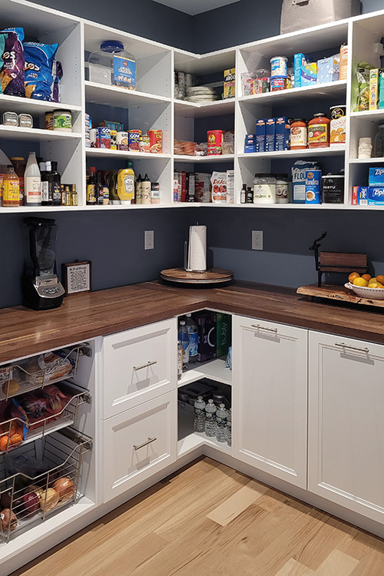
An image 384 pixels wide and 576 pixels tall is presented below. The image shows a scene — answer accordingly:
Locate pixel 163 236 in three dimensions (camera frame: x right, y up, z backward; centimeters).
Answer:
(-17, 32, -325)

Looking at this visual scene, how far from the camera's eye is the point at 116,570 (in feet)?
6.66

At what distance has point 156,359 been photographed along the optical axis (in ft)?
7.94

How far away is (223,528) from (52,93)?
2.03 metres

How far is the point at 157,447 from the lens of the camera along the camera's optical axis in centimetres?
249

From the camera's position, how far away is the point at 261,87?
2.69 metres

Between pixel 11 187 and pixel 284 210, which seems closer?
pixel 11 187

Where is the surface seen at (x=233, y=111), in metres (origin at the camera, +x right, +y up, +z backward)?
(0.24, 1.03, -3.05)

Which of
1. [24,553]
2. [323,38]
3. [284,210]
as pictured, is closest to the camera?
[24,553]

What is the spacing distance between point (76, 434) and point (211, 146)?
67.5 inches

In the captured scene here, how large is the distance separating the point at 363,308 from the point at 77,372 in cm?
131

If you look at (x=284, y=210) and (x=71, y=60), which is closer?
(x=71, y=60)

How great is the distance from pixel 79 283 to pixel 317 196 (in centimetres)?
130

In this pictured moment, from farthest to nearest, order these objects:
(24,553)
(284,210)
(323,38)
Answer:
1. (284,210)
2. (323,38)
3. (24,553)

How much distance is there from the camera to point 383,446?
2.08 metres

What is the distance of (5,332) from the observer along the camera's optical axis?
2031 millimetres

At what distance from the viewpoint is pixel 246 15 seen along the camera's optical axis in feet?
9.80

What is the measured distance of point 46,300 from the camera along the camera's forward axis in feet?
7.84

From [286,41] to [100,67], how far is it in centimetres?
91

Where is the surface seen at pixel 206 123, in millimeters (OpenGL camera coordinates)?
(93, 1027, -3262)

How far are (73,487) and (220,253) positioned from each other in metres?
1.67

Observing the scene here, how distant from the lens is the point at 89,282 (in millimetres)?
2811
